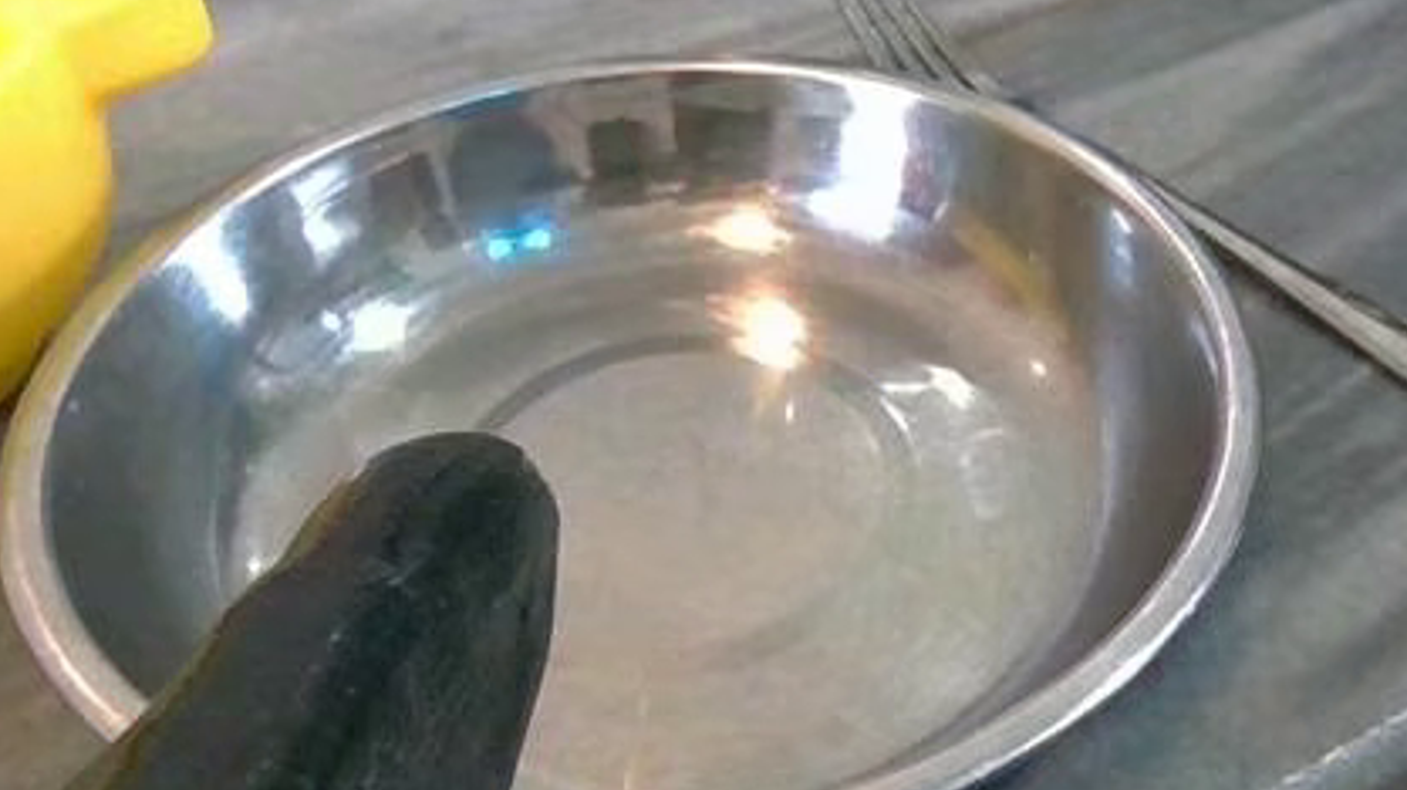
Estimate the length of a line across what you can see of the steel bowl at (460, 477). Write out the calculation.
Real size ≈ 15.2 cm
Opposite edges: (0, 491), (1258, 453)
Size in the image = √((1258 - 0)² + (491 - 453)²) = 1259 px
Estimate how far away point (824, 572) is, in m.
0.195
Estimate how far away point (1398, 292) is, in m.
0.246
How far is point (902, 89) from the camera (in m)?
0.233
